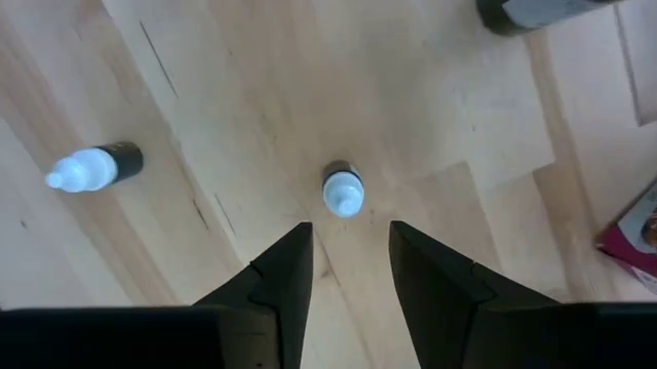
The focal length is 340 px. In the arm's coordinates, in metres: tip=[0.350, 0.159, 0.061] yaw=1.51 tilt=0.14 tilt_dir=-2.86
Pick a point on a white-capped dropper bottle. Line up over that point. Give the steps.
White-capped dropper bottle: pixel (342, 192)
Going straight down, the gripper lands at: (355, 214)
Error right in the picture ≈ -0.005 m
Error up in the picture ≈ 0.009 m
Picture right, in the arm's axes = (cos(yaw), sin(yaw)) = (cos(1.51), sin(1.51)) = (0.061, 0.998)
Picture up, in the arm's axes = (-sin(yaw), cos(yaw)) = (-0.998, 0.061)
Move = error right × picture right + error up × picture up = -0.005 × (0.061, 0.998) + 0.009 × (-0.998, 0.061) = (-0.009, -0.004) m
Target = tip + move = (0.350, 0.159) + (-0.009, -0.004) = (0.341, 0.155) m
Distance to move = √((-0.009)² + (-0.004)²) = 0.010 m
Lined up to begin with (within 0.02 m)? 0.010 < 0.02, so yes
